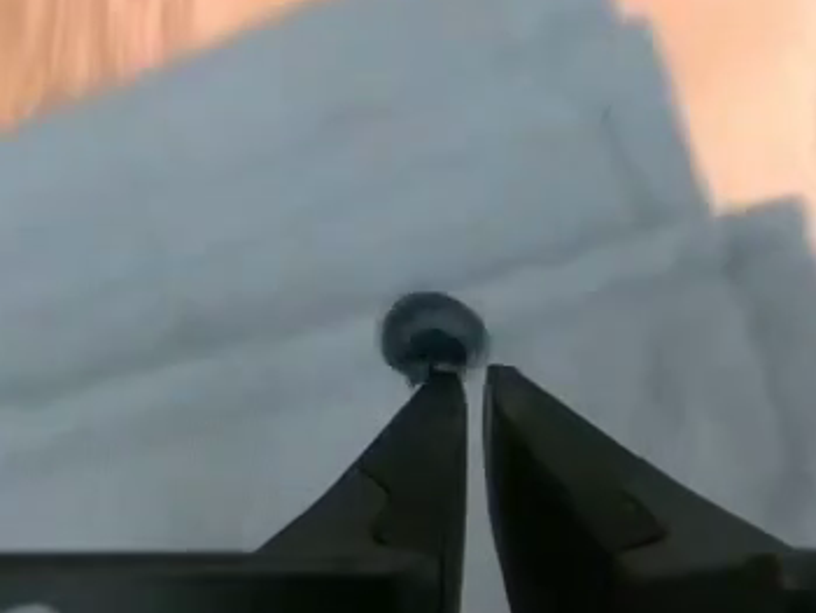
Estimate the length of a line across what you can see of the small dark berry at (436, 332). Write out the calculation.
Actual size ≈ 2.0 cm
Edge pixels: (381, 348), (482, 320)
Apparent size = √((482 - 381)² + (348 - 320)²) = 105 px
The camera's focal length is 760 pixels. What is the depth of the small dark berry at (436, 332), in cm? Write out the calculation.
Depth = focal length · actual size / apparent size = 760 · 2.0 / 105 = 14.5 cm
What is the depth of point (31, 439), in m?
0.140
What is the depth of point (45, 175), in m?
0.149
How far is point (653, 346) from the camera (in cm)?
14.2
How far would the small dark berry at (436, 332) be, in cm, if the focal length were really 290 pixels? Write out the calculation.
Depth = focal length · actual size / apparent size = 290 · 2.0 / 105 = 5.5 cm
